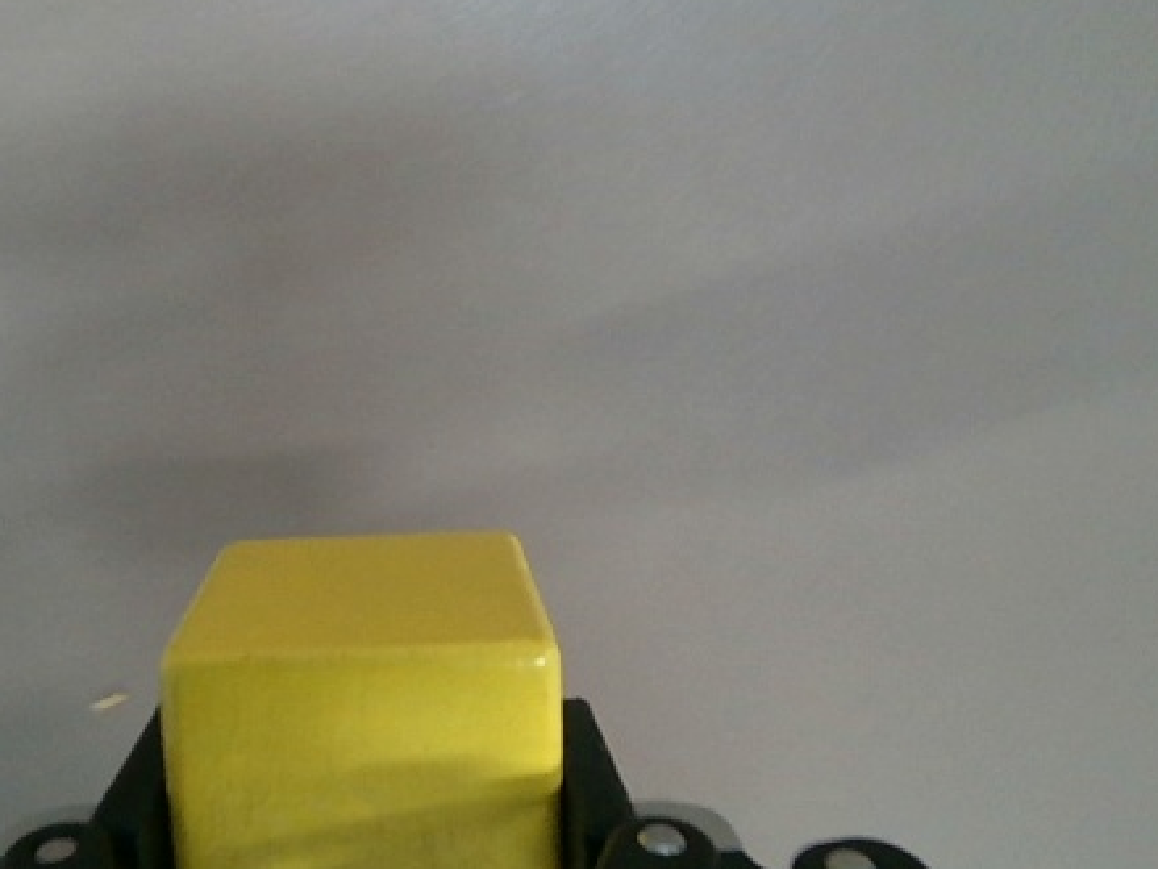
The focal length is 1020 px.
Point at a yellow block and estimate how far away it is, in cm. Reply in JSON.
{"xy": [359, 685], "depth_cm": 12.1}
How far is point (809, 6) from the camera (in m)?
0.229
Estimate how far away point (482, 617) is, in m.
0.131
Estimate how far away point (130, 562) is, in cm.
27.0
